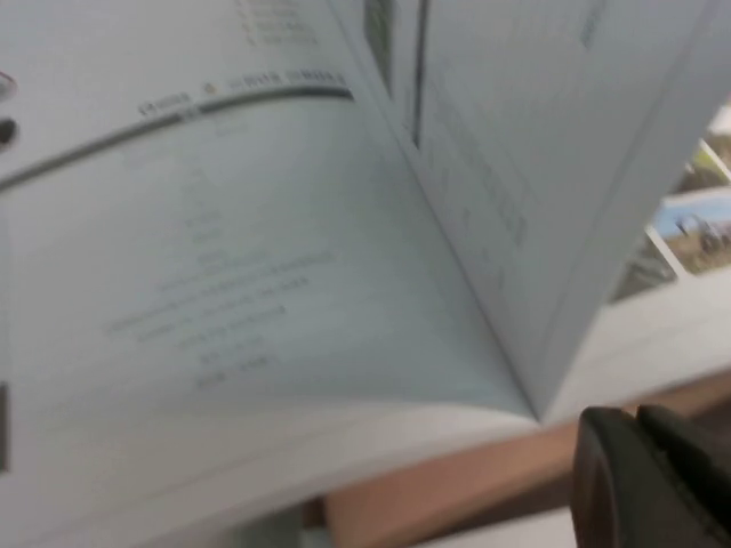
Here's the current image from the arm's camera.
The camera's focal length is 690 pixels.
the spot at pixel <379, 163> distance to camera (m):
0.262
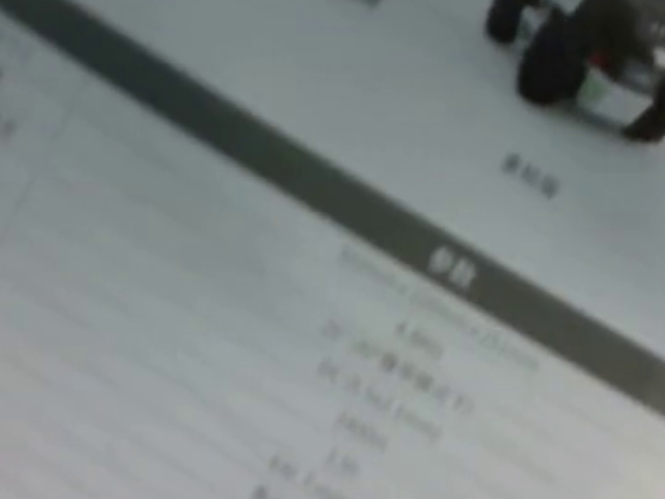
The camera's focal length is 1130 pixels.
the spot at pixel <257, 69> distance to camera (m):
0.179
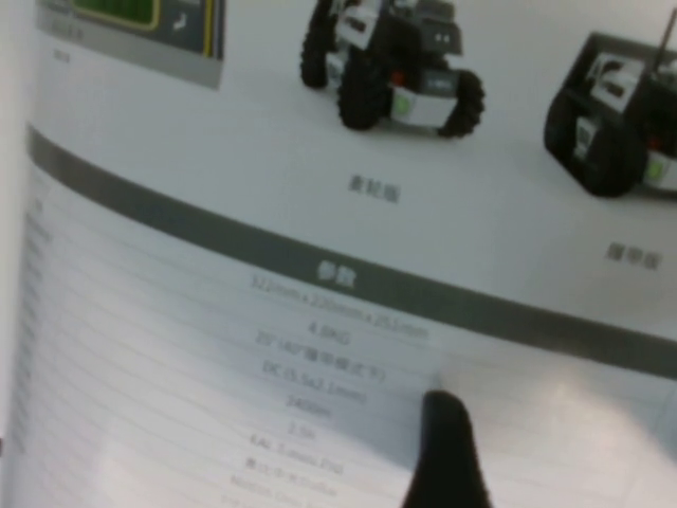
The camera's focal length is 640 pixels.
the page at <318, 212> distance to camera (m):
0.135
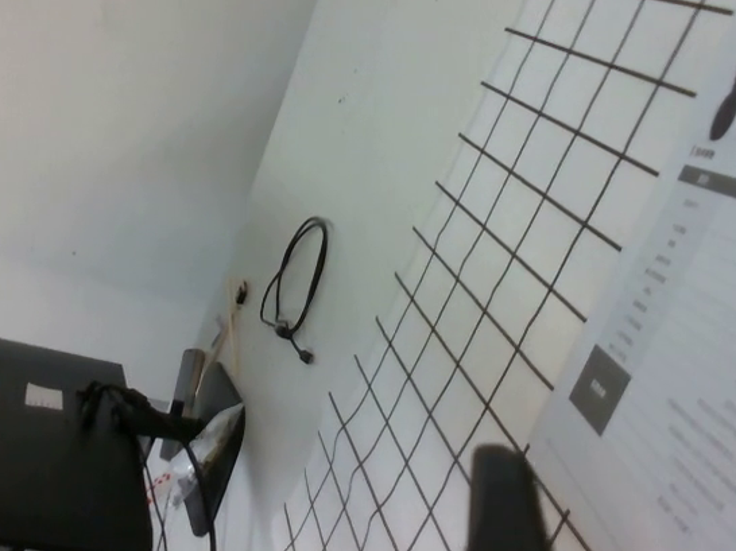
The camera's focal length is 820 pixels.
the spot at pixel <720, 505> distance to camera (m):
0.305
